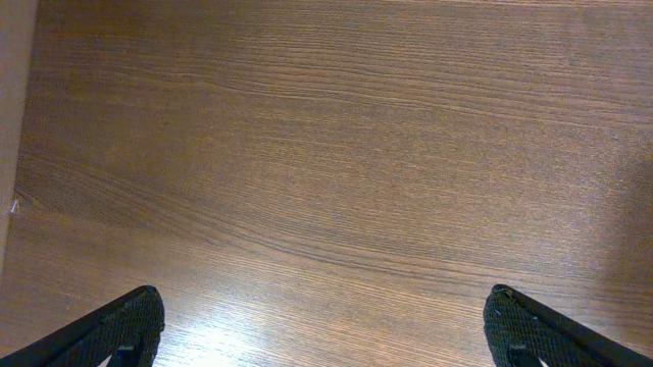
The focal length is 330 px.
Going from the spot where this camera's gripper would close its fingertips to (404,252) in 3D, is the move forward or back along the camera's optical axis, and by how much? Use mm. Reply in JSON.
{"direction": "forward", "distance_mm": 225}

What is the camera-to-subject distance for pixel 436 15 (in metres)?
0.318

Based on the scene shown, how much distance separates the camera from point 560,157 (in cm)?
29.1

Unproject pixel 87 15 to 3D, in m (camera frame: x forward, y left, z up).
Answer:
(0.412, 0.302, 0.212)

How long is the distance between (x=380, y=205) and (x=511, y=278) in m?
0.135

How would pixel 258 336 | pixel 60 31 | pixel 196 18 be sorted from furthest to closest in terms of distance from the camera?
1. pixel 60 31
2. pixel 196 18
3. pixel 258 336

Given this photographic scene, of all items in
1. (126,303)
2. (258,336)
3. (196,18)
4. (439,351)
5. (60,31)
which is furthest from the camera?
(60,31)

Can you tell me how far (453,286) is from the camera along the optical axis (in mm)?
309

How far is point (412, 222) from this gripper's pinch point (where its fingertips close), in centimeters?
23.8

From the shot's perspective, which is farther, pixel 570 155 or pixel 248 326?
pixel 248 326

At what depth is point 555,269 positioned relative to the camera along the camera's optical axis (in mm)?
291

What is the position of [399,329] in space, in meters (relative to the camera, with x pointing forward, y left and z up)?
(0.319, -0.070, -0.141)

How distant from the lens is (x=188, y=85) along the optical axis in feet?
1.238

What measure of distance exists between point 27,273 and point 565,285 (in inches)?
24.23

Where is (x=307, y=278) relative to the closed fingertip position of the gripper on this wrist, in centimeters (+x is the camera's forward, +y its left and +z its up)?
(24.6, 1.9, -6.3)

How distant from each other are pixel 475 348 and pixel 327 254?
0.535 ft

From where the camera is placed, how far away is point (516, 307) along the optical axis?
0.264ft

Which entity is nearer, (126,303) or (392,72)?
(126,303)

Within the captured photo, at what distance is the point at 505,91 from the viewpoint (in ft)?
0.993

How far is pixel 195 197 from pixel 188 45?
175 mm

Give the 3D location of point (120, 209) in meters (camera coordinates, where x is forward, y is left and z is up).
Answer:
(0.395, 0.248, -0.030)

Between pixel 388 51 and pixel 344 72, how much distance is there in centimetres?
4.8

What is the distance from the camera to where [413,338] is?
0.316 metres

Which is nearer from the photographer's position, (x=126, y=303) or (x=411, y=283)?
(x=126, y=303)

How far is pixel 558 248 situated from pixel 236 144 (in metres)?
0.328

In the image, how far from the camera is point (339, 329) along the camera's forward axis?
0.333 meters

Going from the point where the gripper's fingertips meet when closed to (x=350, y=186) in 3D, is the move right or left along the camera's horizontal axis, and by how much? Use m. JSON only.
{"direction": "right", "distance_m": 0.024}
